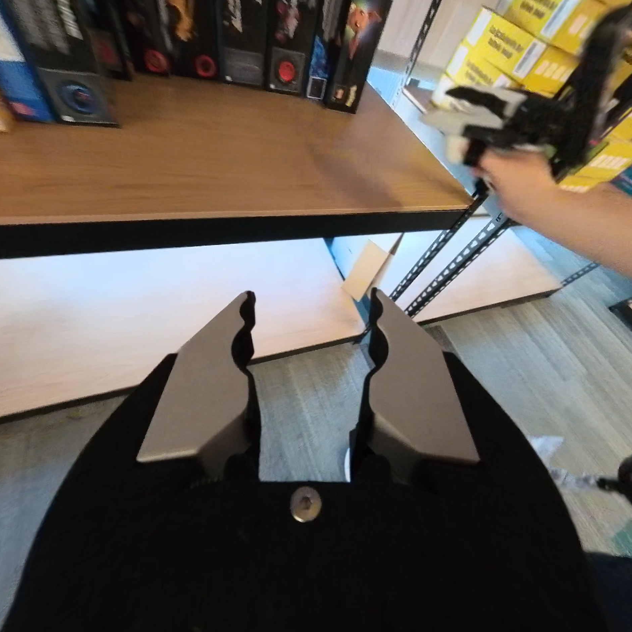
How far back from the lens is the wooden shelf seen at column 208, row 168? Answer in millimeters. 417
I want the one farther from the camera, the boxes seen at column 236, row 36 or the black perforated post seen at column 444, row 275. black perforated post
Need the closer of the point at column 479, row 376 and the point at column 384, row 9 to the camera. point at column 384, row 9
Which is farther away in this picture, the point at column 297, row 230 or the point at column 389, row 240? point at column 389, row 240
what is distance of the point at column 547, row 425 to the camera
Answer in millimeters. 1149
